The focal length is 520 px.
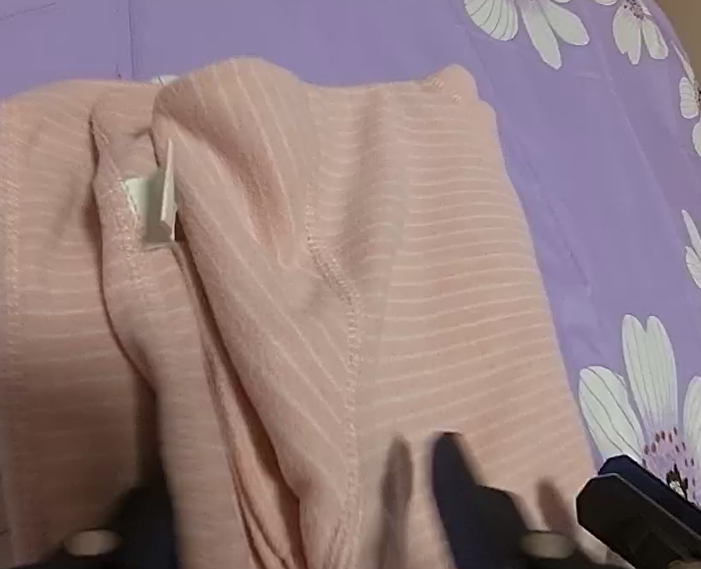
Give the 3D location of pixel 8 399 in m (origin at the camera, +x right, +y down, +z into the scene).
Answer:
(-0.076, 0.025, 0.095)

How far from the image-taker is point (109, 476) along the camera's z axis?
98mm

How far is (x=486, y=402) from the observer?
0.498 feet

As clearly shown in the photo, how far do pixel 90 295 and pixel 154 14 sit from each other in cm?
15.7

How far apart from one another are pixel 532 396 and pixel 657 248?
1.066ft

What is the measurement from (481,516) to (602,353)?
9.09 inches

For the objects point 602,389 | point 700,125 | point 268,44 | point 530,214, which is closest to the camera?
point 268,44

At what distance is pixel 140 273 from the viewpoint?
107 millimetres

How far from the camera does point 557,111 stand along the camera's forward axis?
385mm

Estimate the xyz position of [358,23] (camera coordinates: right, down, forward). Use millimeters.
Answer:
(6, -156, 284)

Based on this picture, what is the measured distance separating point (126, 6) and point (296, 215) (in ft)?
0.494

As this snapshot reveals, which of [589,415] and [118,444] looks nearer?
[118,444]

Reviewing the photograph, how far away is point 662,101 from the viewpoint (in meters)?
0.631

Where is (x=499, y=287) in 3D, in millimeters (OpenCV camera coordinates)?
(51, 1, 173)

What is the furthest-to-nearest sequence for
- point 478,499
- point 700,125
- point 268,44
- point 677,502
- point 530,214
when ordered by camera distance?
point 700,125, point 530,214, point 268,44, point 677,502, point 478,499

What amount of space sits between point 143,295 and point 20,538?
0.063 metres

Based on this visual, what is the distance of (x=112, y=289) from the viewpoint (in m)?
0.106

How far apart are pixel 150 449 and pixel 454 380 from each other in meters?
0.086

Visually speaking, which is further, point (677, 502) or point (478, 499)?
point (677, 502)

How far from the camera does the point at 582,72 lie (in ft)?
1.459

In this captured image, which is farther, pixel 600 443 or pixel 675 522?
pixel 600 443

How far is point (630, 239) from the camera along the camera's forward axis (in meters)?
0.370

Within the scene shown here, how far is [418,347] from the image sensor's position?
0.144 metres
